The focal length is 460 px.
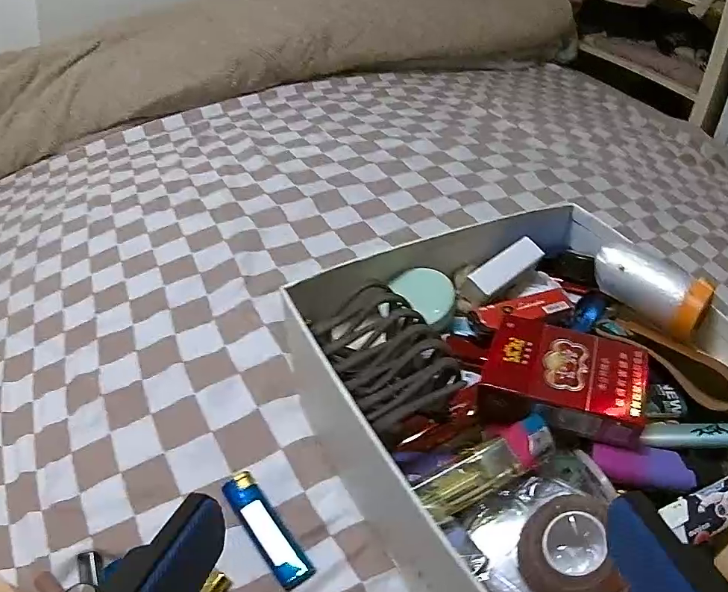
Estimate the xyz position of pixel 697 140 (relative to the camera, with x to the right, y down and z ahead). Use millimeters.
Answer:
(750, -399, 816)

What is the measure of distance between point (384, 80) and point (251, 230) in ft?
2.032

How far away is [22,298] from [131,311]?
18.0 cm

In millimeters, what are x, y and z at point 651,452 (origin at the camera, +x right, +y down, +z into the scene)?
(150, 78, 195)

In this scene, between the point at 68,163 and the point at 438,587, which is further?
the point at 68,163

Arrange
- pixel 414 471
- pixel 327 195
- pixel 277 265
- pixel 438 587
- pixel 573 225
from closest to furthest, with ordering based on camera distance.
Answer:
pixel 438 587 < pixel 414 471 < pixel 573 225 < pixel 277 265 < pixel 327 195

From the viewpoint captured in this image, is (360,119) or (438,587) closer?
(438,587)

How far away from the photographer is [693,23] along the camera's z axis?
2.906 ft

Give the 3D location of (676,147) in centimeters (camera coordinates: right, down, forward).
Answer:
(65.7, -35.3, 79.0)

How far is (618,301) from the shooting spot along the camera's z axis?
29.9 centimetres

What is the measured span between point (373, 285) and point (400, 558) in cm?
15.5

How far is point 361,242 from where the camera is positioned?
0.495 metres

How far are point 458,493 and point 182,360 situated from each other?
263 millimetres

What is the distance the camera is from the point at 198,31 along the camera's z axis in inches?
32.19

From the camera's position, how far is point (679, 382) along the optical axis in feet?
0.784

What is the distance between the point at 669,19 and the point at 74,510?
163.0 centimetres

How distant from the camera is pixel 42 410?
324 millimetres

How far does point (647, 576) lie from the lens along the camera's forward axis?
0.070 meters

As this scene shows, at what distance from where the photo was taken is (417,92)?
2.913ft

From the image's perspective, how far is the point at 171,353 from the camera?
371 millimetres

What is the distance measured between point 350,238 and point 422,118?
399mm

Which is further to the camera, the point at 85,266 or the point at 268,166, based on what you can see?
the point at 268,166

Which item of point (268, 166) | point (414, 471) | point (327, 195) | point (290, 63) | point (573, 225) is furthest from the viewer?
point (290, 63)
